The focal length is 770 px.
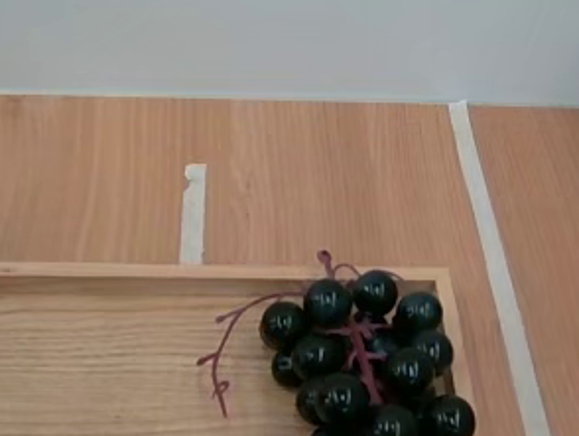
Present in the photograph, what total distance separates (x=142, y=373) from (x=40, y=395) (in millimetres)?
45

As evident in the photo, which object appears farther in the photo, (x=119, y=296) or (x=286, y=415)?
(x=119, y=296)

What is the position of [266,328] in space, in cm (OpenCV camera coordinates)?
(-1.0, 4.8, 33.0)

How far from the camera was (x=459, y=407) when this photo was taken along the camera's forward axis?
28.6cm

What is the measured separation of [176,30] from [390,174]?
0.147 meters

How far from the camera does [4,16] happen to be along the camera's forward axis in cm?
43.9

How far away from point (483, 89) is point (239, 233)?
187 millimetres

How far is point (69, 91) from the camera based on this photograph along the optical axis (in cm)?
47.9

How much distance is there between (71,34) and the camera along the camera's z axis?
449 mm

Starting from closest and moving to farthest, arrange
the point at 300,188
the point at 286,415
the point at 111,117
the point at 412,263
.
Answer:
1. the point at 286,415
2. the point at 412,263
3. the point at 300,188
4. the point at 111,117

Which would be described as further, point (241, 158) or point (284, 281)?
point (241, 158)

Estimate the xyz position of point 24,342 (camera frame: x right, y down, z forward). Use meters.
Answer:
(-0.122, 0.058, 0.355)

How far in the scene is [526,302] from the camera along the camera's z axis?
0.391m

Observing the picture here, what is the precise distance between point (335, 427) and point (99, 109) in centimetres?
27.2

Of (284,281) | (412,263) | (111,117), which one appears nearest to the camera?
(284,281)

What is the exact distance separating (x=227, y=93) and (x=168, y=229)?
0.111 meters

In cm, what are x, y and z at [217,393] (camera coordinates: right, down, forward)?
(-3.2, 7.9, 34.0)

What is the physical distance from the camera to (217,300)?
374 mm

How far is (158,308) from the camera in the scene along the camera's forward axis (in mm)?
370

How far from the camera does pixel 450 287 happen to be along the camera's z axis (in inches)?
14.44

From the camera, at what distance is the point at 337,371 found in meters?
0.319

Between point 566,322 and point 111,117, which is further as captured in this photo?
point 111,117
